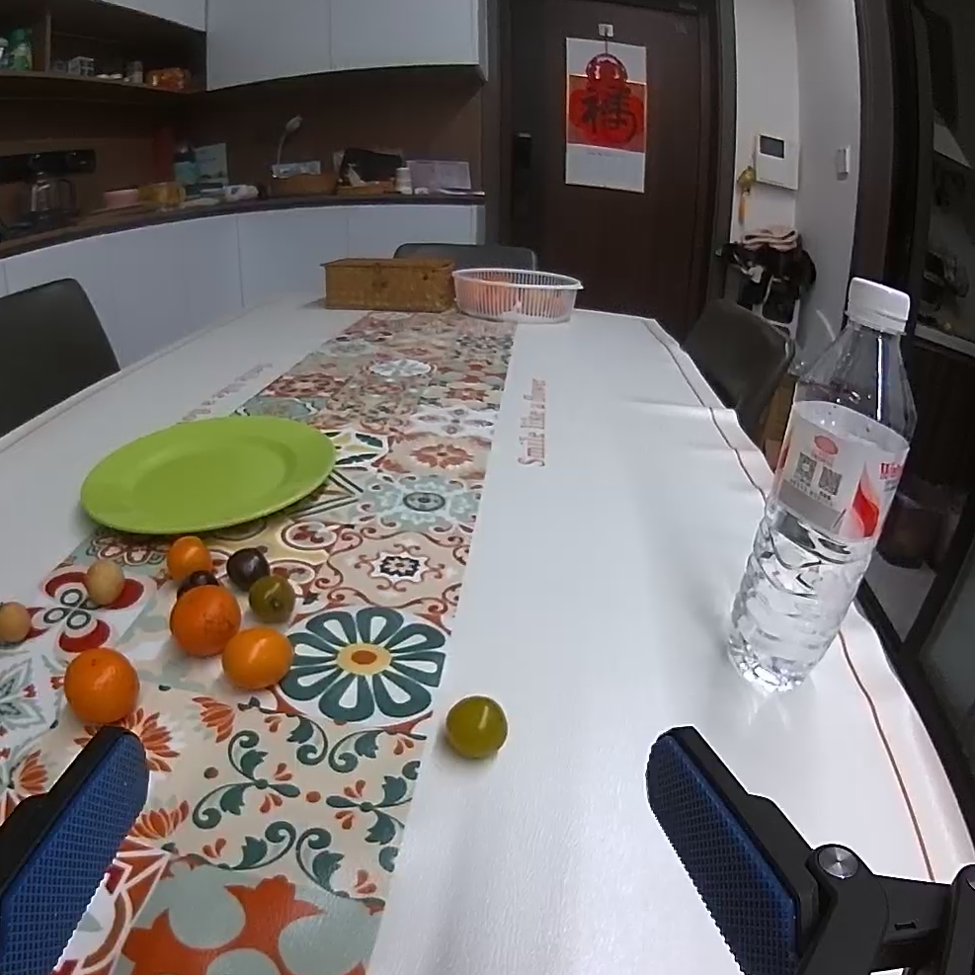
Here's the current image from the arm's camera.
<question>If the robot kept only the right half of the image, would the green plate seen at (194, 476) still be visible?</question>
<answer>No.</answer>
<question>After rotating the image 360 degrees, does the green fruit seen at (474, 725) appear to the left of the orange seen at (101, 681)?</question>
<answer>No.</answer>
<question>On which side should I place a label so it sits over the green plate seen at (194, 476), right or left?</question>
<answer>Left.</answer>
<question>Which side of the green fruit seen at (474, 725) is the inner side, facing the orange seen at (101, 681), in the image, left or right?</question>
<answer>Left.</answer>
